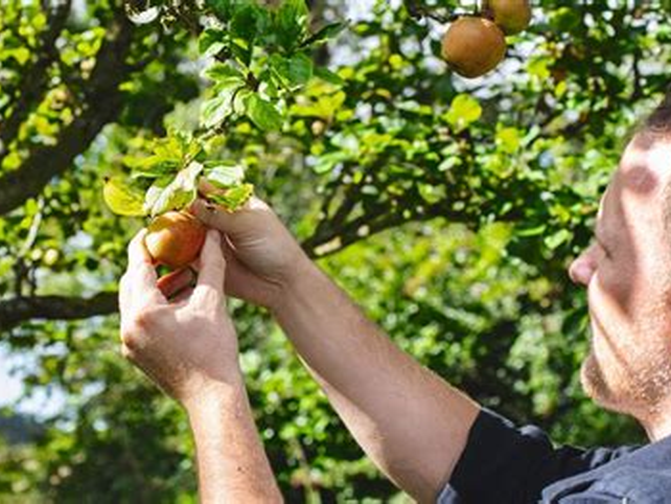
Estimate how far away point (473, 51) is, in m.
2.283
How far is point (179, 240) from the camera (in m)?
1.768
